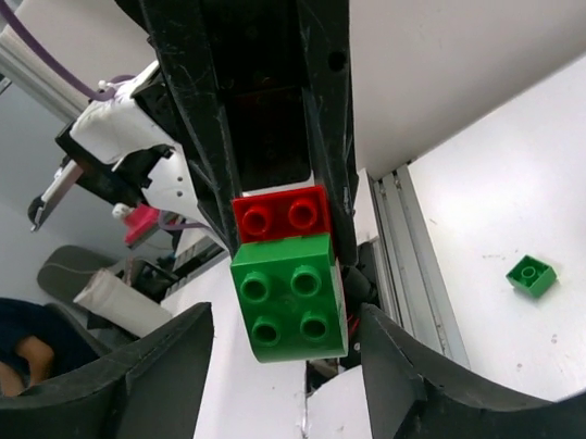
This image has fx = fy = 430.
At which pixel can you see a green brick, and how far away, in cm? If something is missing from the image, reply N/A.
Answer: (286, 297), 13.7 cm
